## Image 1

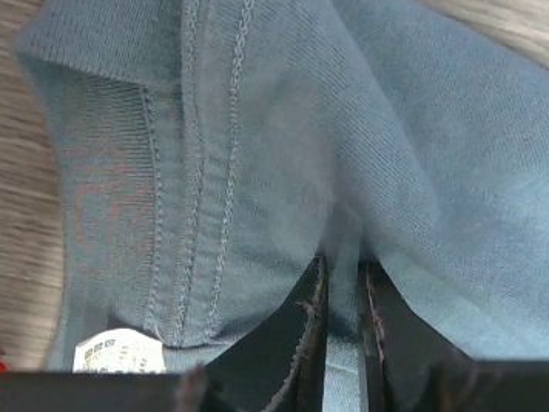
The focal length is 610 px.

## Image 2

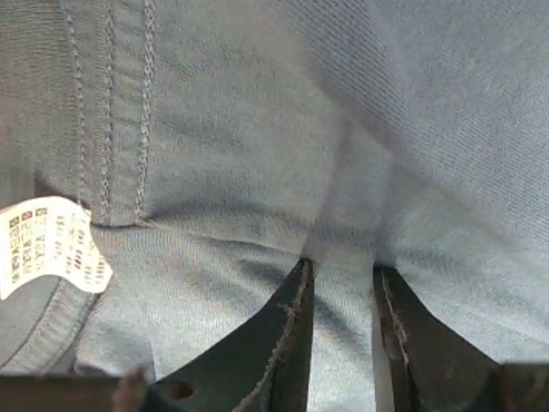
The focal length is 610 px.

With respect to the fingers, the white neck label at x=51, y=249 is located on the left.
